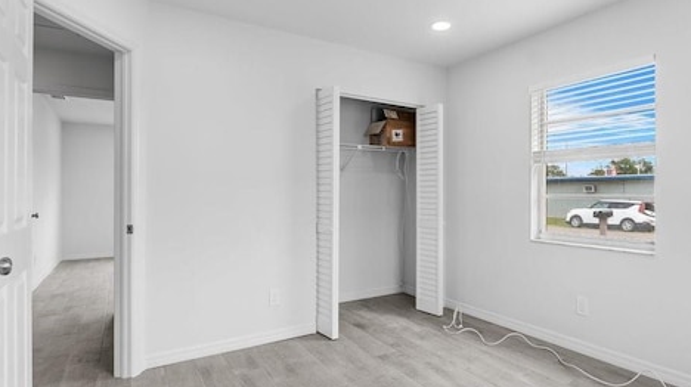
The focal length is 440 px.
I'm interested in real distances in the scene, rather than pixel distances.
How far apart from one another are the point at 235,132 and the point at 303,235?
3.09ft

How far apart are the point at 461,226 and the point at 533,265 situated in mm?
872

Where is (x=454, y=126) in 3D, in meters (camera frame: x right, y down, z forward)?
(1.06, -0.65, 4.15)

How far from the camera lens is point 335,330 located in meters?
3.41

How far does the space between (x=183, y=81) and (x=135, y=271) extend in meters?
1.27

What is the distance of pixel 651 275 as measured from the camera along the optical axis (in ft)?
8.26

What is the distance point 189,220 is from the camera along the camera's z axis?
3.13 metres

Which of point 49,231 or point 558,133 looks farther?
point 49,231

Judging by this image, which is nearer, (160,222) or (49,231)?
(160,222)

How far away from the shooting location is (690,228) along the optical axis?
2.32 m

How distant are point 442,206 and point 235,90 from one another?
1990 millimetres

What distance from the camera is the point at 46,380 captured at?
2860 millimetres

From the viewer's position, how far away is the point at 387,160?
4.79 m

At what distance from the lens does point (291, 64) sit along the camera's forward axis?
351cm

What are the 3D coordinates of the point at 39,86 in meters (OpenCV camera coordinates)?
(-2.54, -0.90, 4.00)

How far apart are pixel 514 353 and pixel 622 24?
234 cm

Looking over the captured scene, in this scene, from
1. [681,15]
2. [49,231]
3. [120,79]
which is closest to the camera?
[681,15]

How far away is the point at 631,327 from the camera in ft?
8.63

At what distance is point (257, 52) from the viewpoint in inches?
133

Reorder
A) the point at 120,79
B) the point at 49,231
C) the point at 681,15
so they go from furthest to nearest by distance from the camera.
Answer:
the point at 49,231 → the point at 120,79 → the point at 681,15

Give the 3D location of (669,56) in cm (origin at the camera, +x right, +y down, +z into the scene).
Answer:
(193, -82, 243)

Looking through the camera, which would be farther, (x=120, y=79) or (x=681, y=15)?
(x=120, y=79)

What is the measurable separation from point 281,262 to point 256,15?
1.81 m
